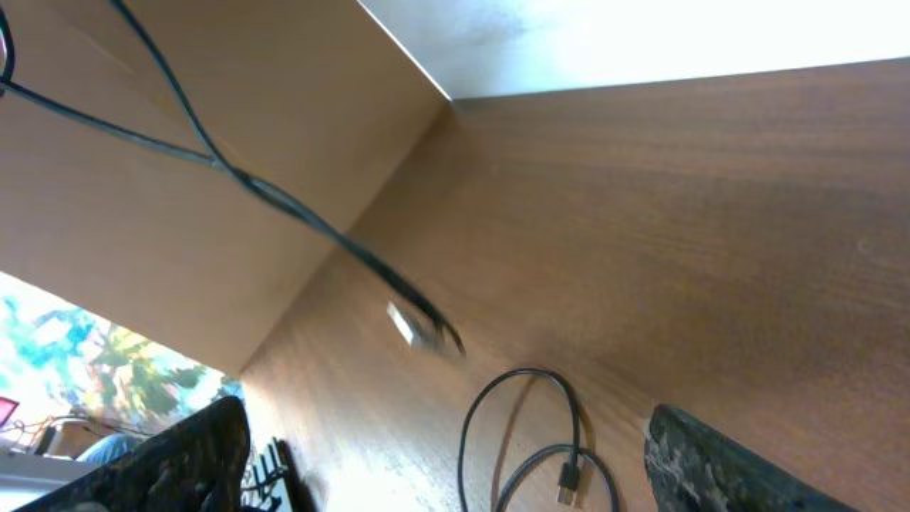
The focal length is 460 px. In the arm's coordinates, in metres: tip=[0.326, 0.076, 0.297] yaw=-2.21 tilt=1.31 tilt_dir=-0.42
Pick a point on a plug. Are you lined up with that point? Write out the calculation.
Plug: pixel (570, 475)
Going straight down, the gripper lands: below the picture
Gap right in the picture ≈ -0.122 m
Gap up in the picture ≈ 0.110 m
Picture right, in the arm's axes = (cos(yaw), sin(yaw)) = (cos(-2.21), sin(-2.21)) = (-0.597, -0.803)
Picture up, in the arm's axes = (-sin(yaw), cos(yaw)) = (0.803, -0.597)
Move = gap right · picture right + gap up · picture up = -0.122 · (-0.597, -0.803) + 0.110 · (0.803, -0.597) = (0.161, 0.032) m
New position = tip + move = (0.326, 0.076) + (0.161, 0.032) = (0.487, 0.108) m
Distance to move = √(0.161² + 0.032²) = 0.164 m
Lined up (within 0.02 m)? 0.164 ≥ 0.02, so no
